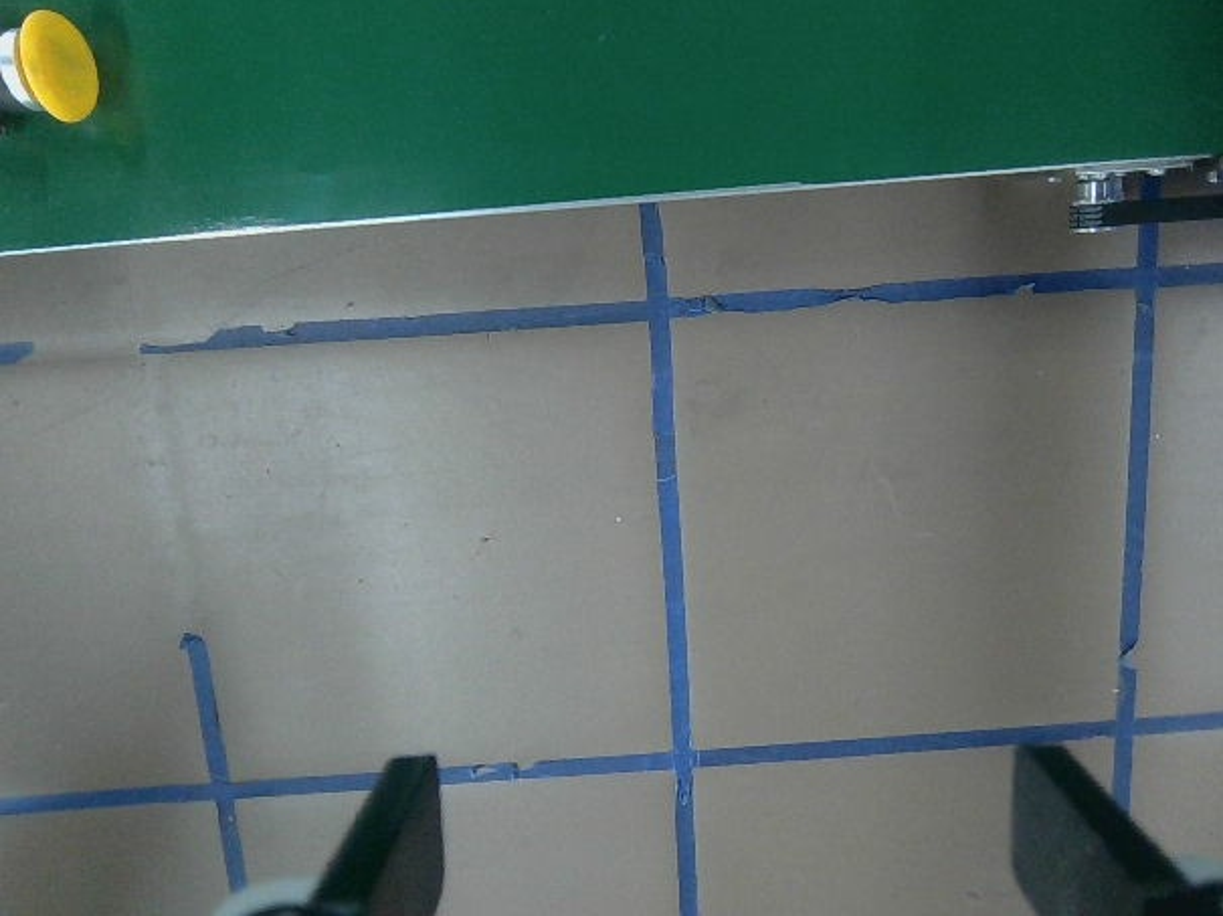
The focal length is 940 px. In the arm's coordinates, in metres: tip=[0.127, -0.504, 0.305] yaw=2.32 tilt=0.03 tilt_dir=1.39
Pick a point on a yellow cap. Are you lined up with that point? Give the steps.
Yellow cap: pixel (55, 61)
Going straight down, the gripper lands at: (664, 462)
Gap right in the image ≈ -0.223 m
Gap up in the image ≈ 0.172 m
Image right, in the arm's axes = (cos(yaw), sin(yaw)) = (cos(2.32), sin(2.32)) = (-0.681, 0.732)
Image up, in the arm's axes = (-sin(yaw), cos(yaw)) = (-0.732, -0.681)
Move = gap right × image right + gap up × image up = -0.223 × (-0.681, 0.732) + 0.172 × (-0.732, -0.681) = (0.026, -0.280) m
Target = tip + move = (0.127, -0.504) + (0.026, -0.280) = (0.153, -0.784) m
Length of the move = √(0.026² + (-0.280)²) = 0.281 m
Lined up (within 0.02 m)? 0.281 ≥ 0.02, so no
